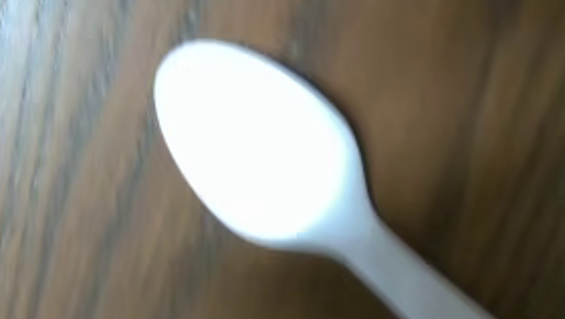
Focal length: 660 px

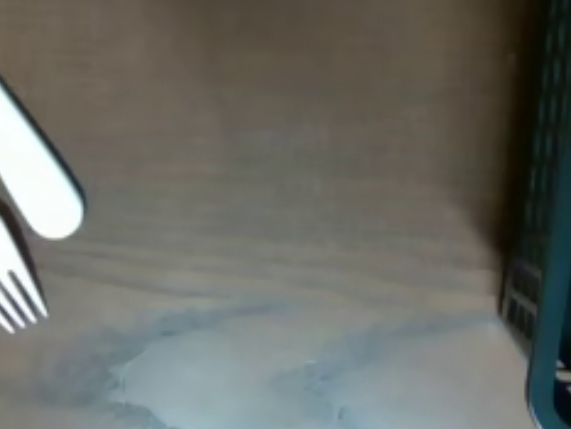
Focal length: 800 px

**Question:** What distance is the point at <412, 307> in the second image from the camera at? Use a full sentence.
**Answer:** The camera is separated from the point at <412, 307> in the second image by 316mm.

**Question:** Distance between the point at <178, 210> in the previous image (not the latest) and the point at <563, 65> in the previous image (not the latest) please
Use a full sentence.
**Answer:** The point at <178, 210> in the previous image (not the latest) and the point at <563, 65> in the previous image (not the latest) sit about 96mm from each other.

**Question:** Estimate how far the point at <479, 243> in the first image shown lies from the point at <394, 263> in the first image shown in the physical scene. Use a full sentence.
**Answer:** As the crow flies, the point at <394, 263> in the first image shown to the point at <479, 243> in the first image shown is 22mm.

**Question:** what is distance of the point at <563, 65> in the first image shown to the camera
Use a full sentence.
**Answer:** The camera's distance to the point at <563, 65> in the first image shown comes out to 155mm.

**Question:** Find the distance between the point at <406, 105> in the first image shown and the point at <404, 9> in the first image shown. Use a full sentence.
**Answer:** The estimated distance from the point at <404, 9> in the first image shown to the point at <406, 105> in the first image shown is 21mm.

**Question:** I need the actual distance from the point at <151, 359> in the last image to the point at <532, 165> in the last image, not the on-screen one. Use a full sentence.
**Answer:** Measured point to point, the point at <151, 359> in the last image and the point at <532, 165> in the last image are 165mm apart.

